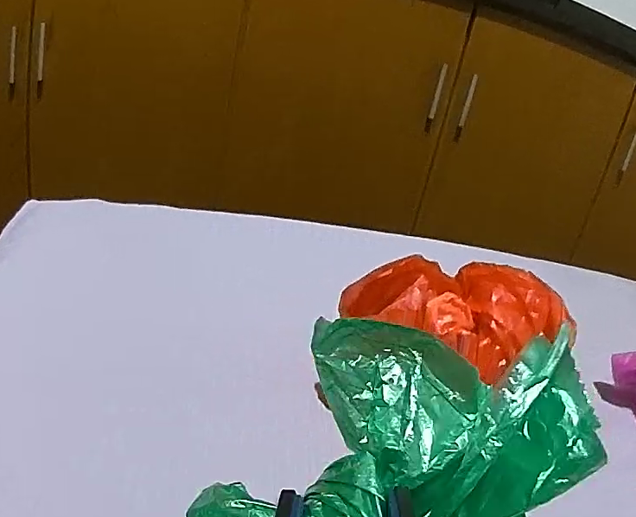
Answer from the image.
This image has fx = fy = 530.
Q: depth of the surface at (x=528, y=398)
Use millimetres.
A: Around 113 mm.
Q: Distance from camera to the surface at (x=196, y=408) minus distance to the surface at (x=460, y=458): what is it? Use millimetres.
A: Around 99 mm.
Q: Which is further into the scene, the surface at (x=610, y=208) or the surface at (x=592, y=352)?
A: The surface at (x=610, y=208).
